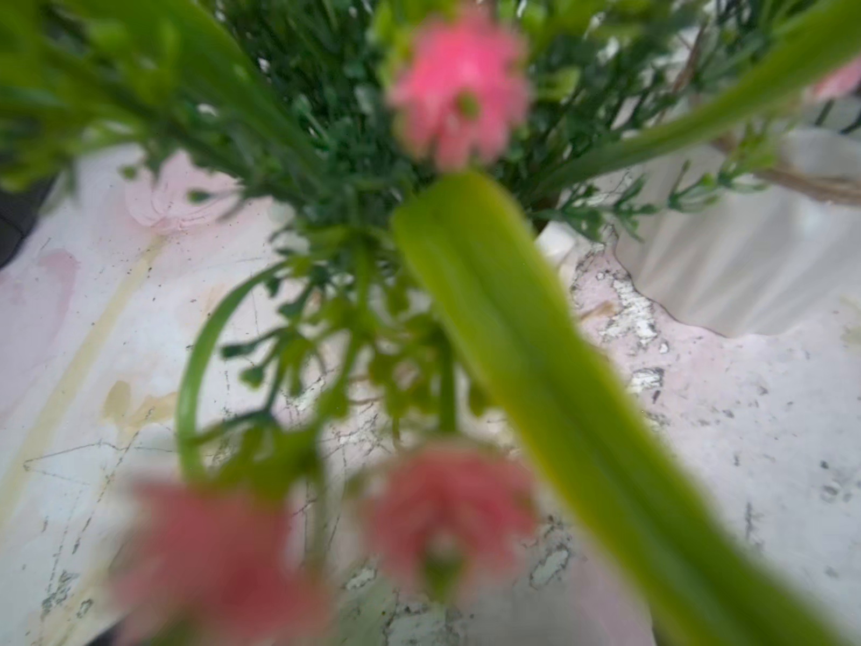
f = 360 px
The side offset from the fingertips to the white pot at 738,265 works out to 10 centimeters to the right.
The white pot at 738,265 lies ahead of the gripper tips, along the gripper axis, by 6 centimeters.
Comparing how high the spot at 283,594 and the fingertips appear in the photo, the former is lower.
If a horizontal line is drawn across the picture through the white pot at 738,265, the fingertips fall below it.
